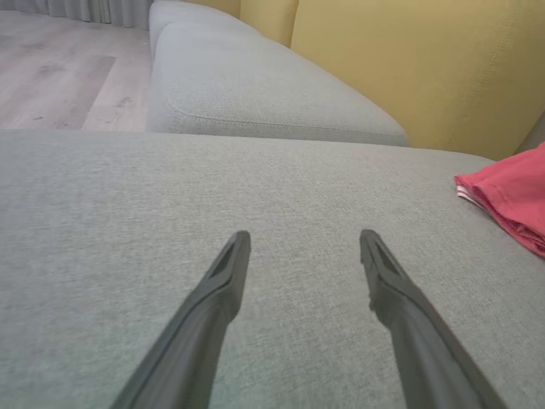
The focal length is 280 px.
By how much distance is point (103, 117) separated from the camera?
1.152 meters

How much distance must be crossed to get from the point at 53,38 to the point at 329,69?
2.074 m

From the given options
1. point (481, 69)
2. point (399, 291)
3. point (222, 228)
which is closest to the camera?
point (399, 291)

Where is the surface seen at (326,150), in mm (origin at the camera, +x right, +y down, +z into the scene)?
(67, -66, 337)

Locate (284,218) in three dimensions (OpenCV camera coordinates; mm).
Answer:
(9, 10, 197)

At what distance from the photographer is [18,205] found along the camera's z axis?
0.174 m

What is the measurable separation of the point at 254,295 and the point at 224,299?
0.068 metres

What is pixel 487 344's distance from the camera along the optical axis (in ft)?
0.457

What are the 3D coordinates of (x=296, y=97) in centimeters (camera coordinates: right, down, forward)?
(4.9, -21.8, 57.1)

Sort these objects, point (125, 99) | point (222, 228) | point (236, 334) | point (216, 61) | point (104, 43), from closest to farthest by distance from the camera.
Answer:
point (236, 334), point (222, 228), point (216, 61), point (125, 99), point (104, 43)

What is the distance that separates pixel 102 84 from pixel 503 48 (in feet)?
5.310

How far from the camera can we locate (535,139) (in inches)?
25.98

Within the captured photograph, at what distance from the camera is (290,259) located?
0.167 metres

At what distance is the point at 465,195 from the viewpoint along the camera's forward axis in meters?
0.277

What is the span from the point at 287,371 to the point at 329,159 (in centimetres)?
23.2

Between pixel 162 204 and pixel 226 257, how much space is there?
116mm

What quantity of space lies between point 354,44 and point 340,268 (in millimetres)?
976

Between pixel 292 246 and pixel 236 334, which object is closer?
pixel 236 334

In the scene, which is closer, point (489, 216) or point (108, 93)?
point (489, 216)

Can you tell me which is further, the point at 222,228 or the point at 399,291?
the point at 222,228

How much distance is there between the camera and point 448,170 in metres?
0.354

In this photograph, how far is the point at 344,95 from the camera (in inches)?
26.40

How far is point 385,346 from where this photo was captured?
0.131 meters
